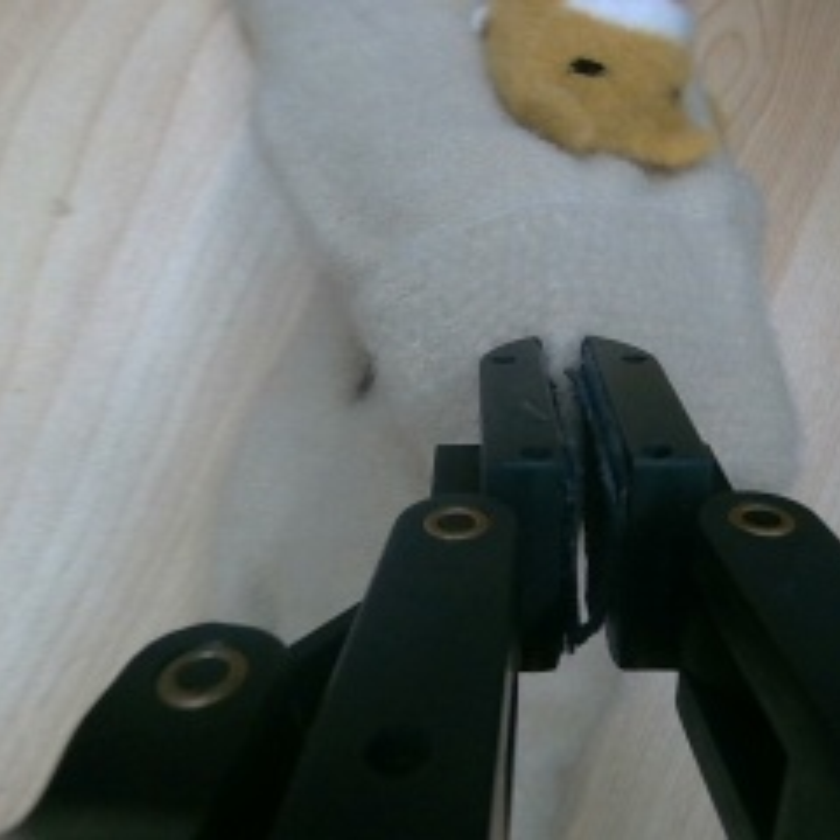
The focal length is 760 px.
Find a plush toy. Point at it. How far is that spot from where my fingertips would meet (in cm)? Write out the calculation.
Where the fingertips would meet: at (544, 387), depth: about 10.8 cm
Plush toy: at (586, 57), depth: about 17.3 cm
Ahead = object depth - fingertip depth = 17.3 - 10.8 = 6.5 cm
Right of the fingertips: about 1.2 cm
Down from the fingertips: about -7.8 cm
Distance = sqrt(ahead^2 + right^2 + down^2) = sqrt(6.5^2 + 1.2^2 + (-7.8)^2) = 10.2 cm
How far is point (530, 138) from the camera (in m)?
0.162
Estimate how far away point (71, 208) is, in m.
0.165
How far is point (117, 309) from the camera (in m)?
0.162
